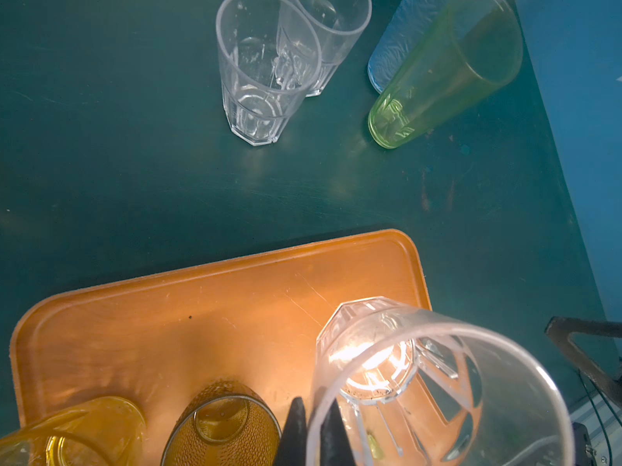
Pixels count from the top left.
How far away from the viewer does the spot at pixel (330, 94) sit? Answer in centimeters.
34.0 centimeters

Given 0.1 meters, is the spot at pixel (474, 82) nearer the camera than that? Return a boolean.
false

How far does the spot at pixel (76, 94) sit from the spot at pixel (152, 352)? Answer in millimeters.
224 millimeters

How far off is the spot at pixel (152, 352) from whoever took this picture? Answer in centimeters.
21.3 centimeters

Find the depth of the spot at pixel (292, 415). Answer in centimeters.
7.8 centimeters

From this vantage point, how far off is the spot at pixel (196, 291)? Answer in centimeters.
23.5 centimeters

